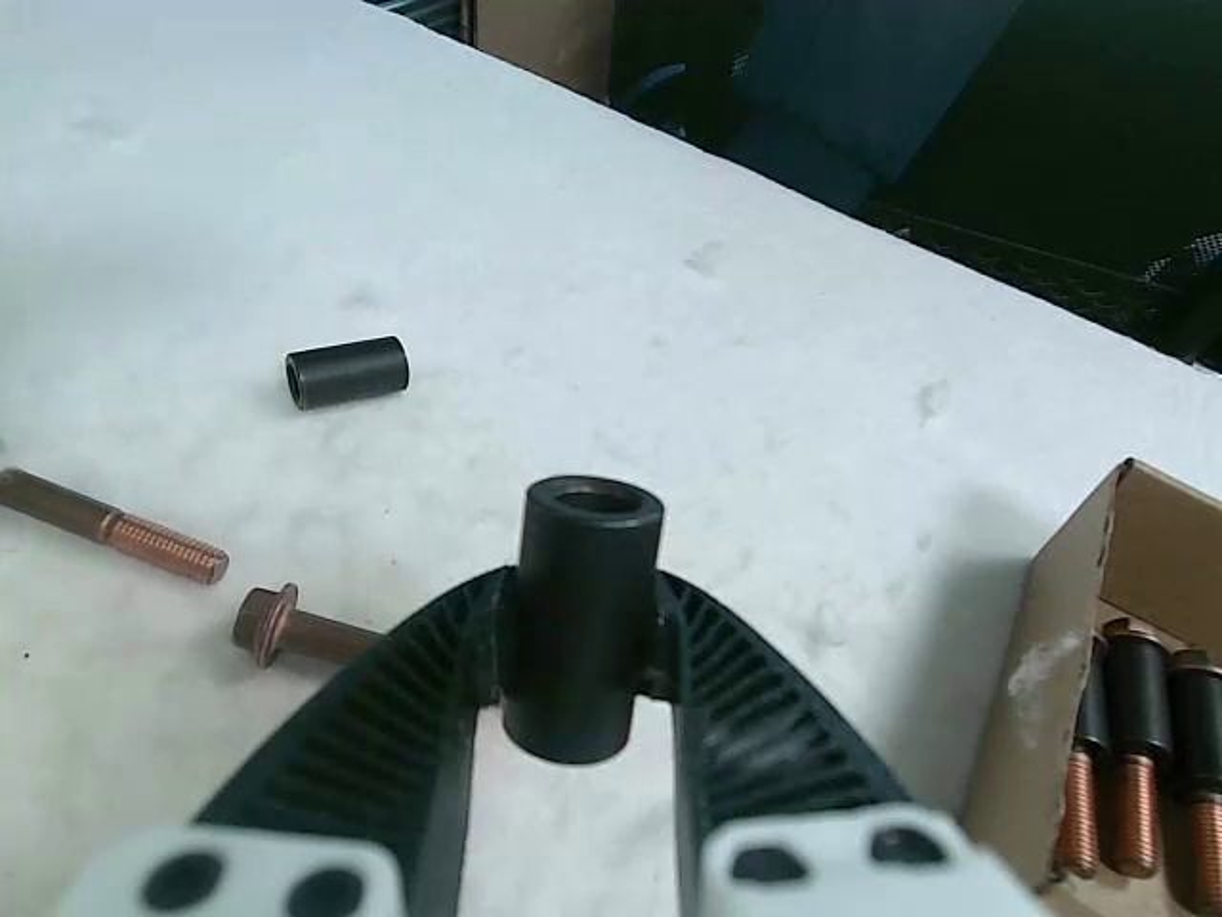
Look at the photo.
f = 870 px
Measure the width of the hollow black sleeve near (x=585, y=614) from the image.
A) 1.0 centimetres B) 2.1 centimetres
B)
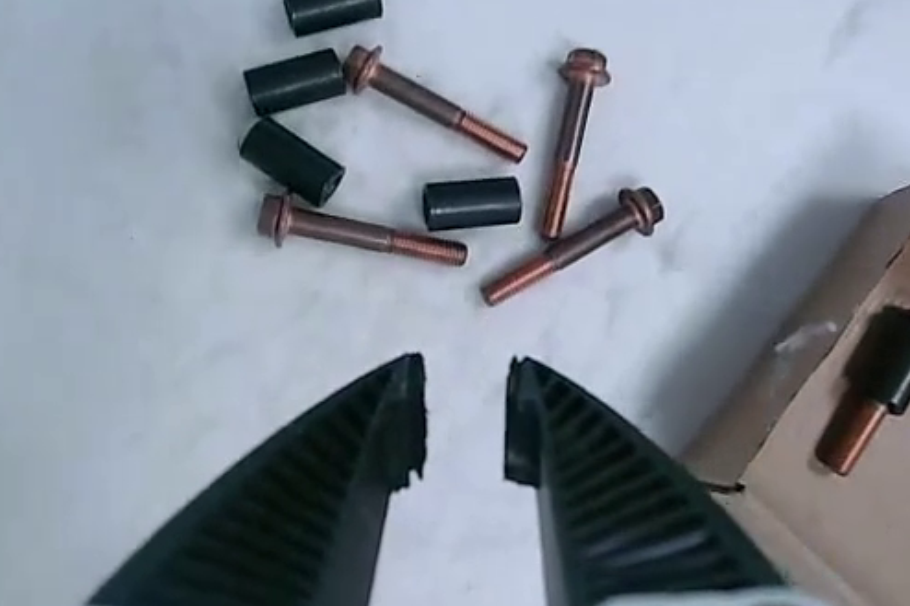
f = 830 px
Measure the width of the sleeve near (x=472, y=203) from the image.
1.7 centimetres
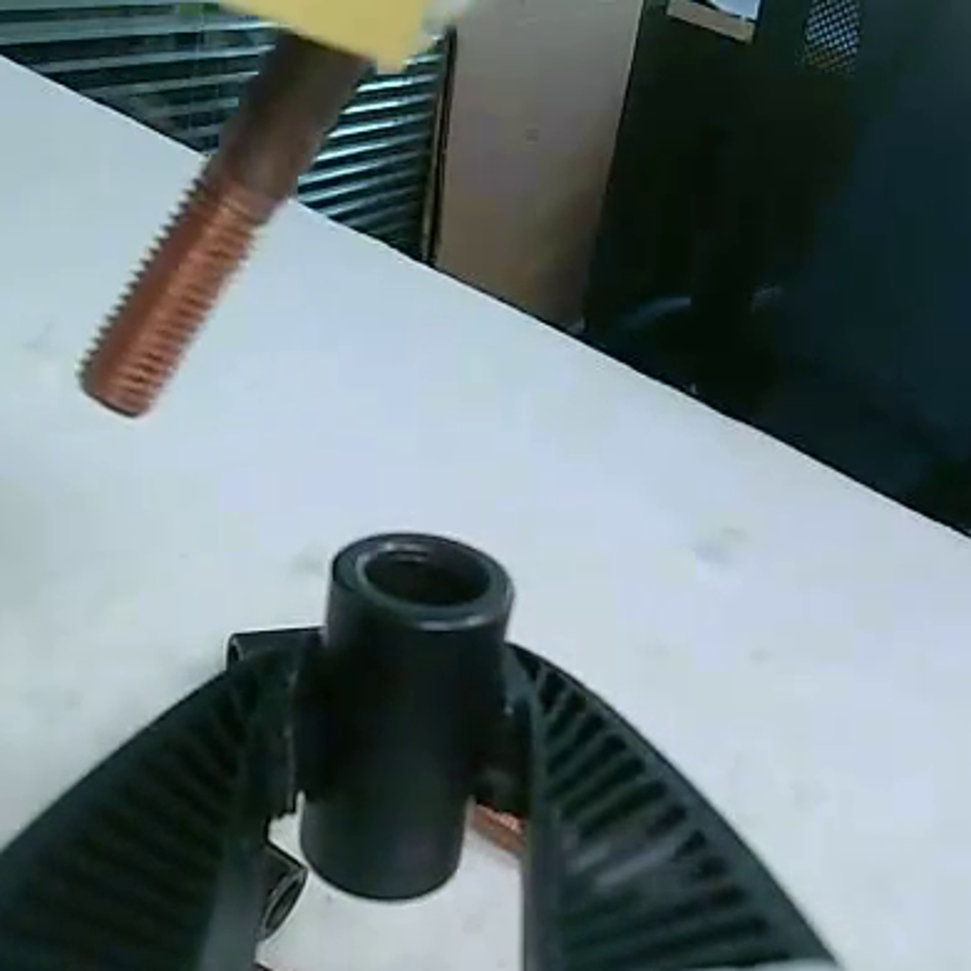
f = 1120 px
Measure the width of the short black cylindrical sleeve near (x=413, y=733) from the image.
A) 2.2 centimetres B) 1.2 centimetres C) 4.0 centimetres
A)
